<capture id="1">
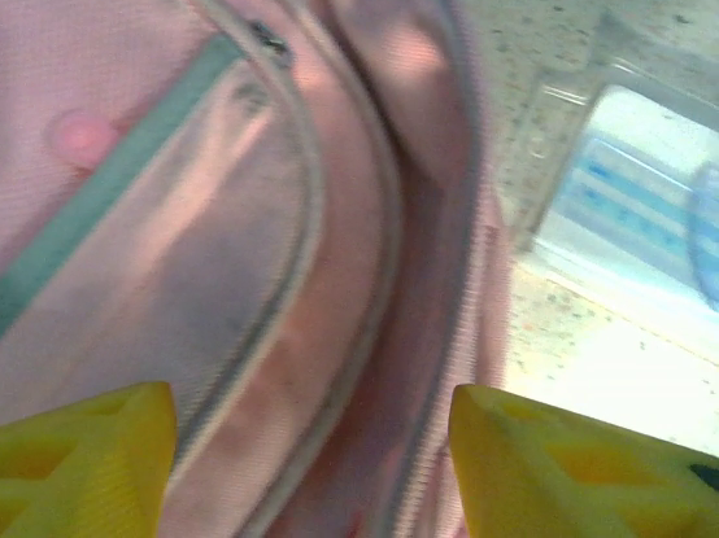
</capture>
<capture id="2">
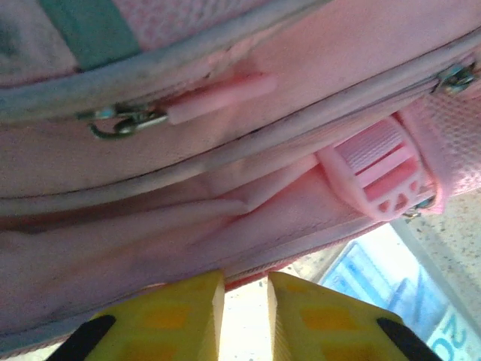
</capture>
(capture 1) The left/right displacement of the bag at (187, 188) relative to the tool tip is 2.9 cm to the left.
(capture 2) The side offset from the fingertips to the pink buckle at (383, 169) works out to 4.5 cm to the right.
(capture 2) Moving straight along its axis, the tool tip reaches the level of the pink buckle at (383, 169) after 1.9 cm.
